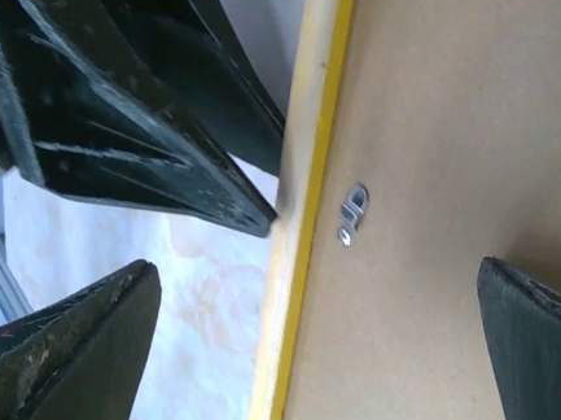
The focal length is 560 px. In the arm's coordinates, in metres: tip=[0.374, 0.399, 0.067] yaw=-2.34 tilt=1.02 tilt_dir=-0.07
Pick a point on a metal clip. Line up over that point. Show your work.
Metal clip: at (354, 208)
Spot straight below the gripper: (403, 247)
Gap right in the picture ≈ -0.020 m
Gap up in the picture ≈ 0.010 m
Picture right, in the arm's axes = (cos(yaw), sin(yaw)) = (cos(-2.34), sin(-2.34)) = (-0.696, -0.718)
Picture up, in the arm's axes = (-sin(yaw), cos(yaw)) = (0.718, -0.696)
Move = gap right × picture right + gap up × picture up = -0.020 × (-0.696, -0.718) + 0.010 × (0.718, -0.696) = (0.021, 0.007) m
New position = tip + move = (0.374, 0.399) + (0.021, 0.007) = (0.395, 0.406) m
Distance to move = √(0.021² + 0.007²) = 0.022 m
Lined up to begin with (within 0.02 m)? 0.022 ≥ 0.02, so no
